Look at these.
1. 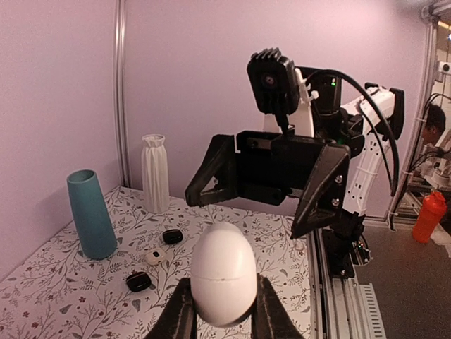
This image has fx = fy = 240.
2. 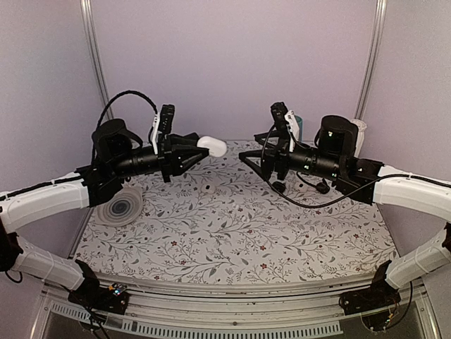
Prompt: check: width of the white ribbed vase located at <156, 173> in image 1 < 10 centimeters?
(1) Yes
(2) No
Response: 1

